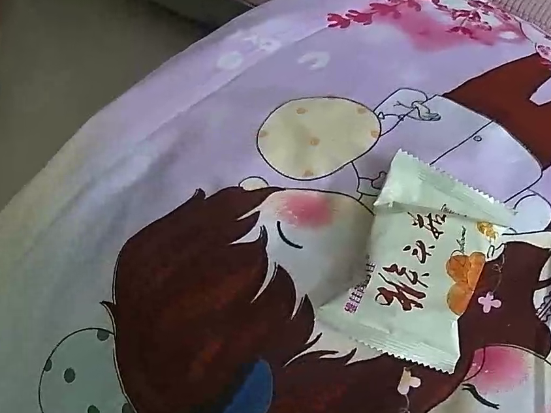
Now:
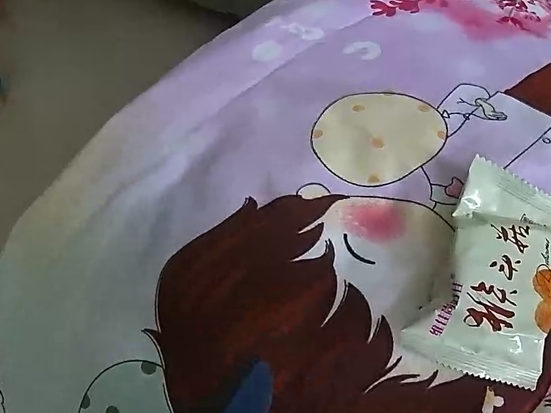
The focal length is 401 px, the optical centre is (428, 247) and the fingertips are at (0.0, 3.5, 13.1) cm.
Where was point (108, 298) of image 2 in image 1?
[73, 277]
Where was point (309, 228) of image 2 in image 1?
[246, 216]
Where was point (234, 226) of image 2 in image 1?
[182, 214]
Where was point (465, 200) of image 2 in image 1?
[385, 191]
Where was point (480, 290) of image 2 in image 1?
[391, 271]
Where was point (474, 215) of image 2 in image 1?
[394, 204]
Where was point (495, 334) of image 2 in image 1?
[406, 313]
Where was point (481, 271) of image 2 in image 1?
[394, 254]
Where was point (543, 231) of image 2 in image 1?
[460, 220]
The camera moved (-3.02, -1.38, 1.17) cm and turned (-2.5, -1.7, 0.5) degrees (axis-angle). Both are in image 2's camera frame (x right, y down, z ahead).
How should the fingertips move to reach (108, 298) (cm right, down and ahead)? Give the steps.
In image 1: (73, 277)
Lens distortion: too large to triangulate
Depth ~ 13.8 cm
Right of the camera ~ -14.5 cm
Down from the camera ~ 2.3 cm
From the fingertips = (right, down, depth) - fingertips = (-14.5, 2.3, 13.8) - (0.0, 3.5, 13.1) = (-14.5, -1.2, 0.7) cm
Would the fingertips close on that exact spot? no
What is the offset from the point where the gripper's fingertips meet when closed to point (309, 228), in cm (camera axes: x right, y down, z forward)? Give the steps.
In image 1: (246, 216)
Lens distortion: too large to triangulate
Depth ~ 16.8 cm
Right of the camera = (x - centre x) * depth / focal length = (309 - 428) * 16.8 / 401 = -5.0 cm
Down from the camera = (y - centre y) * depth / focal length = (228 - 247) * 16.8 / 401 = -0.8 cm
From the fingertips = (right, down, depth) - fingertips = (-5.0, -0.8, 16.8) - (0.0, 3.5, 13.1) = (-5.0, -4.3, 3.7) cm
Would the fingertips close on that exact spot? no
